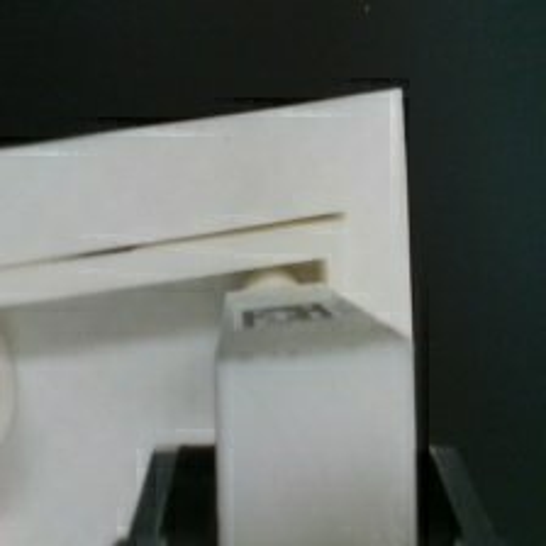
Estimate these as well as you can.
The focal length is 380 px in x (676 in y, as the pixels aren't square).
Please report the distance between the lens and the spot at (525,322).

roughly 6 inches

How far is the spot at (496,101) away from the leg near (305,403)?

roughly 5 inches

I'm trying to figure out if the leg near (305,403) or the panel near (171,232) is closer to the camera. Which?

the leg

How far is the spot at (110,171) from where the picture was taken?

roughly 5 inches

What's the camera's distance to the spot at (157,266)?

roughly 5 inches

How far from the camera would you say the spot at (369,166) is?

roughly 5 inches

Tell me the distance between the camera and the spot at (37,257).

roughly 5 inches

How far into the scene is the spot at (496,101), counting from the camera?

roughly 6 inches

